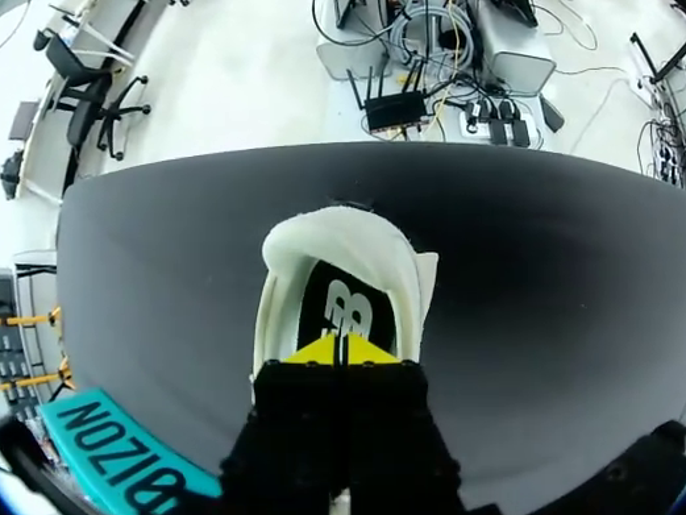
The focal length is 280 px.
Give me the range from the camera to the black printed insole at (x=350, y=306). Report lengths in centimeters. No need to be exact.
Answer: about 15 cm
Checking: how far is the spot at (x=481, y=436) from my camera right now? Report lengths in centimeters. No need to be exact.
Answer: about 18 cm
I'm trying to figure out how much farther back the spot at (x=545, y=117) is than the spot at (x=475, y=410). Any idea? Report lengths in centimeters. No need to be exact.
Answer: about 58 cm
What's the camera's distance to the spot at (x=522, y=256)? Report lengths in centimeters. No need to be exact.
Answer: about 17 cm
Checking: how far is the spot at (x=386, y=274) from my camera right now? Report lengths in centimeters. No need to be exact.
Answer: about 11 cm
